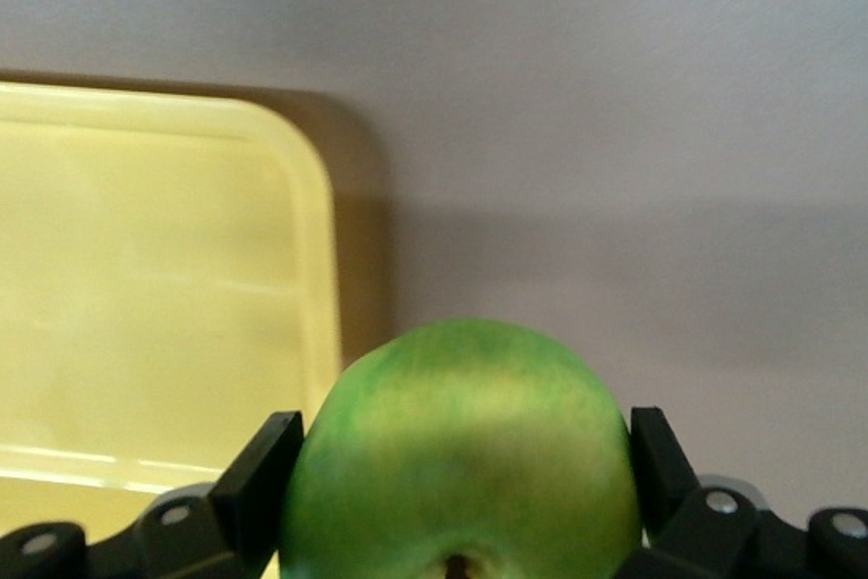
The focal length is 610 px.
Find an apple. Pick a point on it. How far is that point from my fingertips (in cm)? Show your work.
Where the fingertips would meet: at (467, 424), depth ≈ 16.4 cm
Apple: at (467, 451), depth ≈ 11.8 cm
Ahead = object depth - fingertip depth = 11.8 - 16.4 = -4.6 cm
Right of the fingertips ≈ 0.3 cm
Down from the fingertips ≈ -1.1 cm
Distance = √(ahead² + right² + down²) = √((-4.6)² + 0.3² + (-1.1)²) = 4.7 cm
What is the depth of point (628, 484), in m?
0.130
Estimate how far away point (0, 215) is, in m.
0.281
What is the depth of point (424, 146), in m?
0.256
